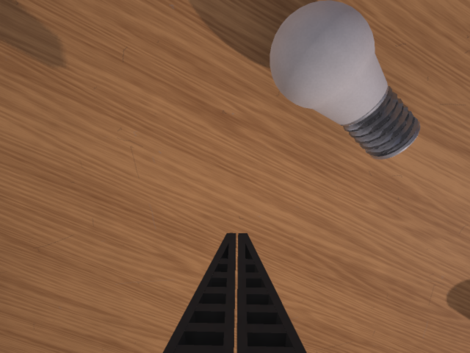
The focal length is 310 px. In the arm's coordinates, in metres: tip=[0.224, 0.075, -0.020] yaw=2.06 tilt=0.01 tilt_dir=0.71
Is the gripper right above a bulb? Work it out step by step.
Bulb: at (341, 76)
Spot straight below the gripper: (237, 172)
Error right in the image ~ 0.038 m
Error up in the image ~ 0.060 m
Image right, in the arm's axes = (cos(yaw), sin(yaw)) = (cos(2.06), sin(2.06)) = (-0.470, 0.883)
Image up, in the arm's axes = (-sin(yaw), cos(yaw)) = (-0.883, -0.470)
Move = error right * image right + error up * image up = 0.038 * (-0.470, 0.883) + 0.060 * (-0.883, -0.470) = (-0.071, 0.005) m
New position = tip + move = (0.224, 0.075) + (-0.071, 0.005) = (0.153, 0.080) m
Distance to move = sqrt((-0.071)**2 + 0.005**2) = 0.071 m
Lined up (within 0.02 m)? 0.071 >= 0.02, so no
